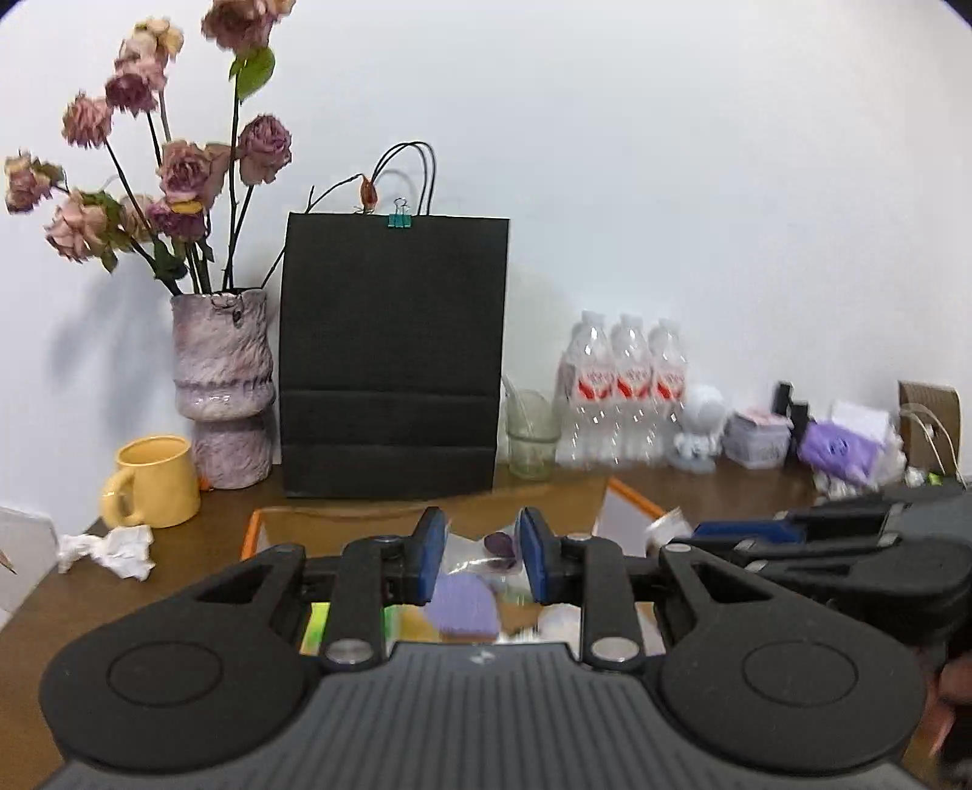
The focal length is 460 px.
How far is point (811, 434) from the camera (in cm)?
58.6
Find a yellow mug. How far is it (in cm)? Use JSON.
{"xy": [155, 479], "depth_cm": 37.8}
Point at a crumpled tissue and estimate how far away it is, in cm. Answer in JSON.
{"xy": [115, 547], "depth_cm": 31.4}
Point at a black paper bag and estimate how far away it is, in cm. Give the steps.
Position in the image: (392, 359)
Endpoints: (278, 354), (502, 361)
Apparent size = √((502 − 278)² + (361 − 354)²) = 224 px
Physical size ≈ 25.3 cm
Distance from the camera = focal length × physical size ÷ apparent size = 460 × 25.3 ÷ 224 = 52.0 cm
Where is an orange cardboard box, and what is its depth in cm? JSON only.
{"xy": [626, 496], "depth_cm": 41.0}
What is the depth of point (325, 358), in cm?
48.2
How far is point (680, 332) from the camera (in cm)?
67.3
